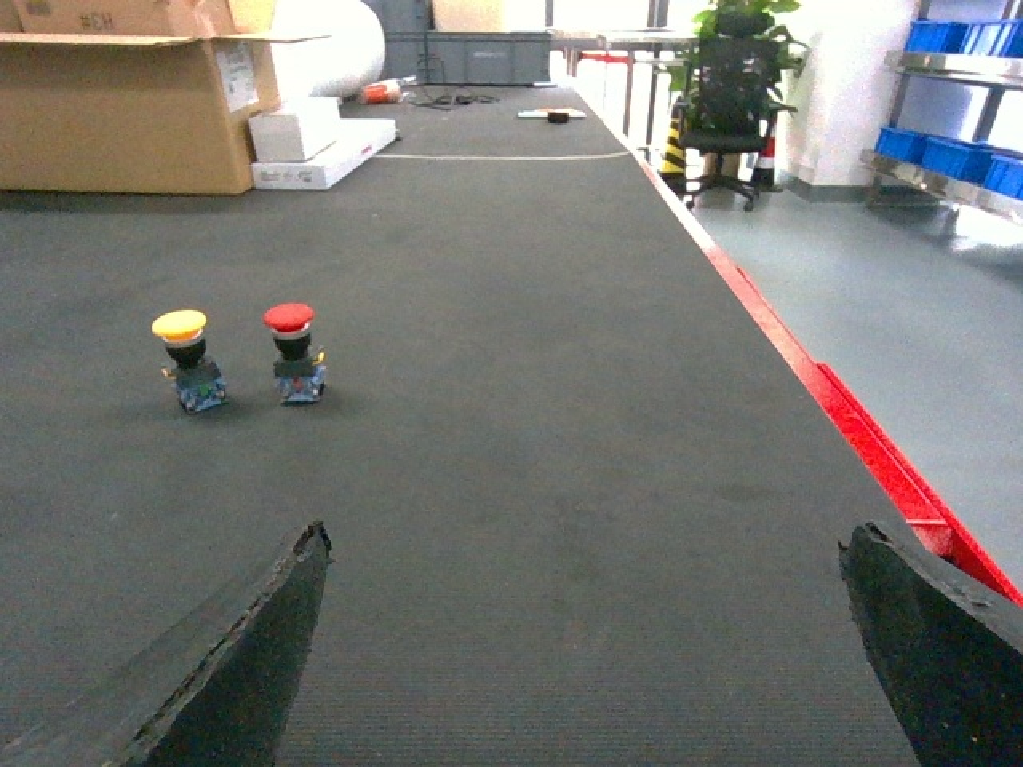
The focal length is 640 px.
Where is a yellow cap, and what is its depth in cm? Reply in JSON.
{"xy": [179, 326], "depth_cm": 49.2}
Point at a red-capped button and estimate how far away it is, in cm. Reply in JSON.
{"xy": [285, 318], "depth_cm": 50.2}
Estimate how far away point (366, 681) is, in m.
0.324
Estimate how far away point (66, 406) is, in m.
0.535
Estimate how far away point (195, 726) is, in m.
0.066
